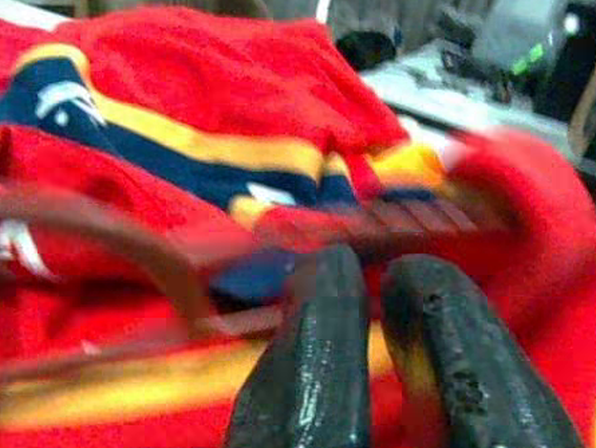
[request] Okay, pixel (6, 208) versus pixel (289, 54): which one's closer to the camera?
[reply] pixel (6, 208)
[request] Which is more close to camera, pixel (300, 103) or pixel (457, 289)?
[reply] pixel (457, 289)
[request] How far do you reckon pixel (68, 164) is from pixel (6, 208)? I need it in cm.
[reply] roughly 17.3cm
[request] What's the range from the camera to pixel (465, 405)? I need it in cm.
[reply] roughly 5.9cm
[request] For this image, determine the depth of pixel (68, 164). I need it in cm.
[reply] roughly 24.4cm
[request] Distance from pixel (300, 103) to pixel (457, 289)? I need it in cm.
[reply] roughly 30.3cm
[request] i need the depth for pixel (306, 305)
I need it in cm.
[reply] roughly 7.4cm
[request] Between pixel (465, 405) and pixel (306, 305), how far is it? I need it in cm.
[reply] roughly 2.5cm
